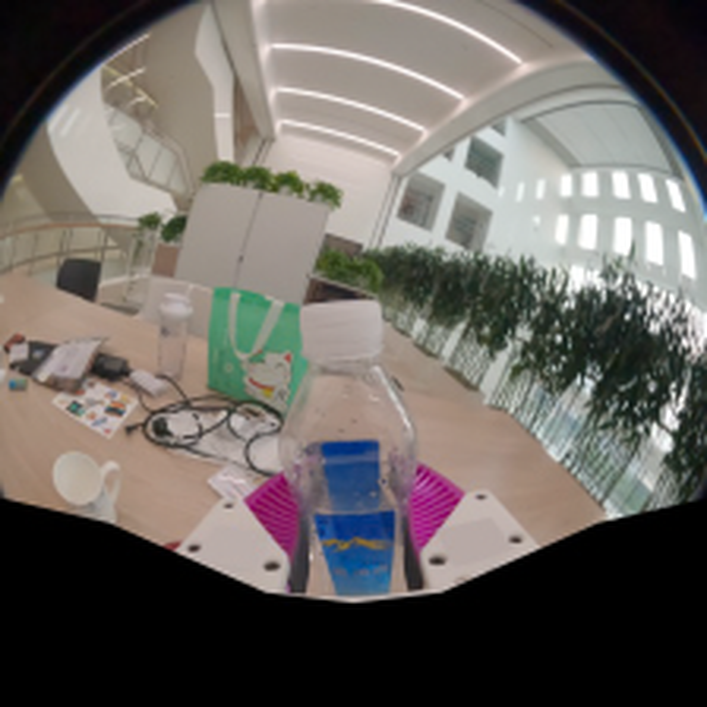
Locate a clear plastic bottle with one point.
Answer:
(351,427)

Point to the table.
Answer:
(127, 443)

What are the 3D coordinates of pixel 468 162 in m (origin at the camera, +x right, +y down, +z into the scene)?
(2.773, -4.630, 5.098)

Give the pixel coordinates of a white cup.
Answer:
(86, 484)

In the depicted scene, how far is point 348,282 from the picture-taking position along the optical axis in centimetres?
292.2

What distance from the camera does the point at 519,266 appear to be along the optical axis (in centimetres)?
233.5

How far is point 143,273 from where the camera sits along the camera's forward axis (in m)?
2.61

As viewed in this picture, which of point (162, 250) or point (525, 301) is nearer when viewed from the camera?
point (525, 301)

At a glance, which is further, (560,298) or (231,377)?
(560,298)

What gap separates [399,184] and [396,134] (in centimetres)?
160.4

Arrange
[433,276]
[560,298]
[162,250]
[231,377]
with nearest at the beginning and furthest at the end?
[231,377] → [560,298] → [162,250] → [433,276]

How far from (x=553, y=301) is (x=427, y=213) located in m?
5.33

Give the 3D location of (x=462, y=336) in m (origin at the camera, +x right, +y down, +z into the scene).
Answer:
(1.261, -0.187, 3.081)

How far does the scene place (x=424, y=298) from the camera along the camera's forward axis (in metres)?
4.07

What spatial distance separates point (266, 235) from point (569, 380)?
3141 mm

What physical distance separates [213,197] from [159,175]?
290.7 cm

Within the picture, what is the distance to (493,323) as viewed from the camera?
8.446 ft

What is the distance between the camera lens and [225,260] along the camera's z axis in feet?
8.51

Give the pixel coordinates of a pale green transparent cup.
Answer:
(254,336)

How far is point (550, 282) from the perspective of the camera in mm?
1969

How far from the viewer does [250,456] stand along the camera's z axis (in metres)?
0.46
